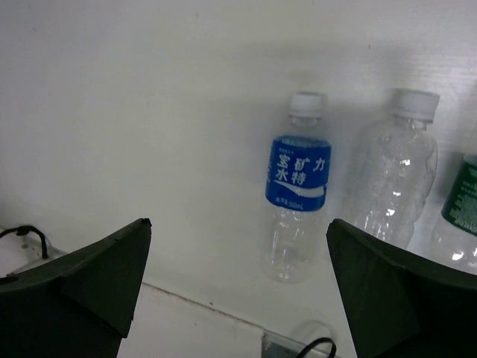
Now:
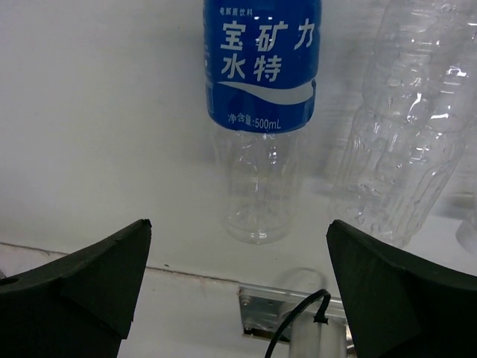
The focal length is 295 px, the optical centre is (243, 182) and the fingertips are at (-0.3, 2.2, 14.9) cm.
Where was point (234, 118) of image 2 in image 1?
[278, 200]
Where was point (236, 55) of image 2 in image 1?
[284, 169]
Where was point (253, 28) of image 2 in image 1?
[293, 159]
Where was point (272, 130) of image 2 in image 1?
[298, 209]
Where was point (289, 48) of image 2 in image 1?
[310, 170]
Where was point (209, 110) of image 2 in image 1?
[266, 194]
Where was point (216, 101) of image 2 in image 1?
[270, 190]
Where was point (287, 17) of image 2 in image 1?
[310, 156]
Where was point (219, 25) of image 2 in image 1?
[277, 155]
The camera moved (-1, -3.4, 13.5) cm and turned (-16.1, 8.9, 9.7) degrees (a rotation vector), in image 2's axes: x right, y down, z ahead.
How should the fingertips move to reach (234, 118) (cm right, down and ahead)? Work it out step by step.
In image 1: (278, 200)
Lens distortion: small
Without the rotation = (278, 200) rotated by (16.1, -8.9, -9.7) degrees = (228, 114)
Disparity in x = 228 − 234 = -6 px, too small to triangulate
Depth ≈ 16.3 cm
Right of the camera = (x − centre x) × depth / focal length = (234 − 243) × 16.3 / 295 = -0.5 cm
Down from the camera = (y − centre y) × depth / focal length = (118 − 182) × 16.3 / 295 = -3.5 cm
Offset = (right, down, depth) − fingertips = (-0.5, -3.5, 16.3) − (-0.3, 2.2, 14.9) = (-0.2, -5.7, 1.4) cm
Would the fingertips close on that exact spot? no
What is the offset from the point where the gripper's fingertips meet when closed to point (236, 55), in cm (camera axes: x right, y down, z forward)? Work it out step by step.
In image 1: (284, 169)
Lens distortion: small, but the shift is too small to rely on once the turn is undone
Depth ≈ 13.9 cm
Right of the camera = (x − centre x) × depth / focal length = (236 − 243) × 13.9 / 295 = -0.3 cm
Down from the camera = (y − centre y) × depth / focal length = (55 − 182) × 13.9 / 295 = -6.0 cm
Offset = (right, down, depth) − fingertips = (-0.3, -6.0, 13.9) − (-0.3, 2.2, 14.9) = (0.0, -8.2, -1.0) cm
Would the fingertips close on that exact spot? no
